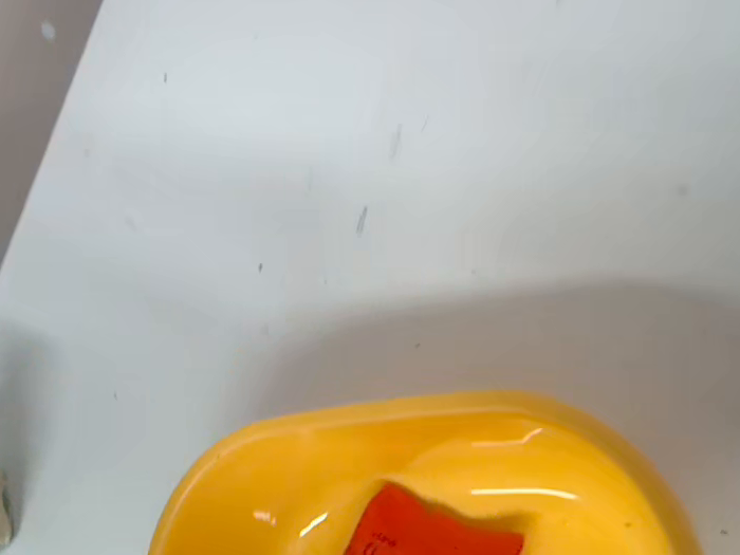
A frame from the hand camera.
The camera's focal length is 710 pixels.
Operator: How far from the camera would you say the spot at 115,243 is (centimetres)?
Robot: 37.6 centimetres
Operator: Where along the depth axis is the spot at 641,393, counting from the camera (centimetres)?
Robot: 23.5 centimetres
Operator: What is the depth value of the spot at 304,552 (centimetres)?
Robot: 26.2 centimetres
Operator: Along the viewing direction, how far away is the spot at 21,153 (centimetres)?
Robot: 48.8 centimetres
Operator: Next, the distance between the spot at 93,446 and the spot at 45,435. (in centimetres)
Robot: 3.6 centimetres
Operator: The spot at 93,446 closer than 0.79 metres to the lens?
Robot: yes
